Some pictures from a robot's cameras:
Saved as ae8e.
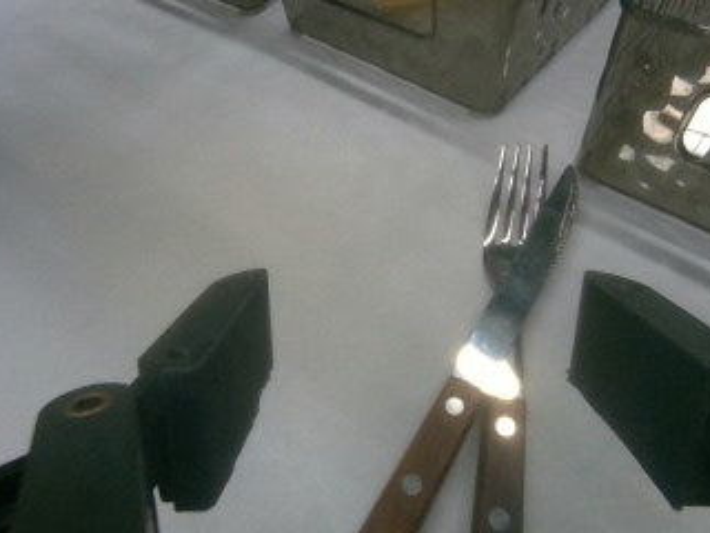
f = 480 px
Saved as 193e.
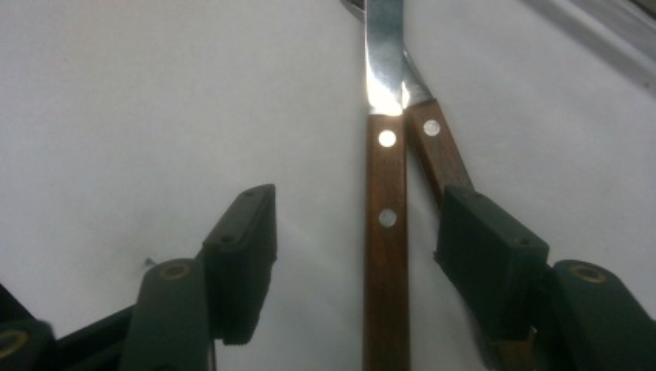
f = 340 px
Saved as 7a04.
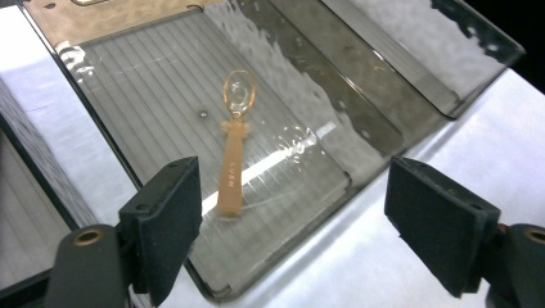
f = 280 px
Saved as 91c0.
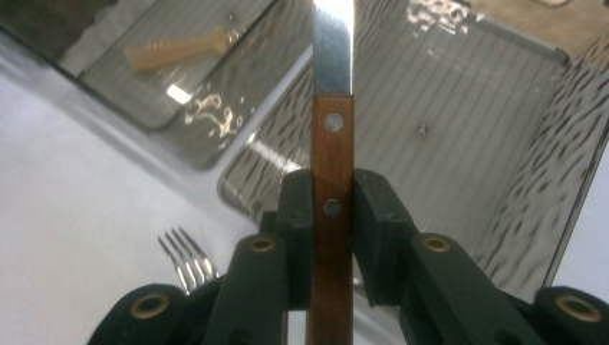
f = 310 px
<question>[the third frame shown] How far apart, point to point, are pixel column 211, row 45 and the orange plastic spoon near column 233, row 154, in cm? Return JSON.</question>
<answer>{"value_cm": 13.2}</answer>
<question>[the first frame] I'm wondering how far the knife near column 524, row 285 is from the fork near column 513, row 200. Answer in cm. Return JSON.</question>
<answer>{"value_cm": 4.7}</answer>
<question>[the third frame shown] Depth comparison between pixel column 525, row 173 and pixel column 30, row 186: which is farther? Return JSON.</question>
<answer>{"value": "pixel column 525, row 173"}</answer>
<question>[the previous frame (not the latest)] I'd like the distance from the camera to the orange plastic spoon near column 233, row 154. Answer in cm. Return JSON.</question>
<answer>{"value_cm": 22.1}</answer>
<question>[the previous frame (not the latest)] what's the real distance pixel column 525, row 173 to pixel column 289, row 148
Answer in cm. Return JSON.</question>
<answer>{"value_cm": 26.4}</answer>
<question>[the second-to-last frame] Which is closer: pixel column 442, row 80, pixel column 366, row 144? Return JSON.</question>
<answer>{"value": "pixel column 366, row 144"}</answer>
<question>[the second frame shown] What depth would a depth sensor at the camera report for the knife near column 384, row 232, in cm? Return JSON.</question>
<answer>{"value_cm": 9.9}</answer>
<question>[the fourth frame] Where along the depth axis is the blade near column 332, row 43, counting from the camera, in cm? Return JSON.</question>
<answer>{"value_cm": 8.9}</answer>
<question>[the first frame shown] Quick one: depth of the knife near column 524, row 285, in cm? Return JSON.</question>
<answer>{"value_cm": 17.7}</answer>
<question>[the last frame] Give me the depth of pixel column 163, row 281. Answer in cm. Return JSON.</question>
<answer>{"value_cm": 21.7}</answer>
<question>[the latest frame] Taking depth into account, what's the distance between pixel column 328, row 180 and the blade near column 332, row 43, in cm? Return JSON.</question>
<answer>{"value_cm": 3.9}</answer>
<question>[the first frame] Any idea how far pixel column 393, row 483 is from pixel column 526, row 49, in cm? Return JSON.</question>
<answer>{"value_cm": 19.6}</answer>
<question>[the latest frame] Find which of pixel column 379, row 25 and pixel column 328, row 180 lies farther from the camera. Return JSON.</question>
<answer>{"value": "pixel column 379, row 25"}</answer>
